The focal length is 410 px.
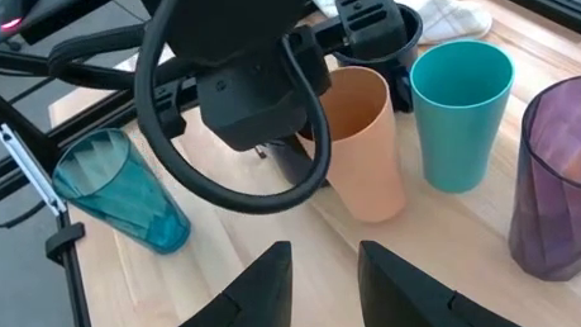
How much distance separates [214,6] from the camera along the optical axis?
0.15 meters

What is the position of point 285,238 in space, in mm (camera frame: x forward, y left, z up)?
(479, 6, -89)

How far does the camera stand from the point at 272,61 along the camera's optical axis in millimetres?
207

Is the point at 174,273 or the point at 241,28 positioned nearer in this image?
the point at 241,28

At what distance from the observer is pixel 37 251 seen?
71.74 inches

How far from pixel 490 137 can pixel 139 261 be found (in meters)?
0.43

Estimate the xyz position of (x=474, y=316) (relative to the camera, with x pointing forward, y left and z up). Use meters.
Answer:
(0.065, -0.030, -0.025)

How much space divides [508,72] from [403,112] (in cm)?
17.5

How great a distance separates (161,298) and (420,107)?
360 mm

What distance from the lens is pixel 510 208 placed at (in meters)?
0.38

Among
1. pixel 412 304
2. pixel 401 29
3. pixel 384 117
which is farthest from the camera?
pixel 384 117

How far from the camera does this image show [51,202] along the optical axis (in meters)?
0.62

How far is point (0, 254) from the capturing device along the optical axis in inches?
73.95

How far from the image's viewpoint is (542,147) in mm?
288

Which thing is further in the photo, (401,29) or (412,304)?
(401,29)

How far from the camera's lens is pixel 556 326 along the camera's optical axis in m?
0.32

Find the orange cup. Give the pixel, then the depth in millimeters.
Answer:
(361,140), 291 millimeters

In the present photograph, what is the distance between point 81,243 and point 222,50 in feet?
1.69
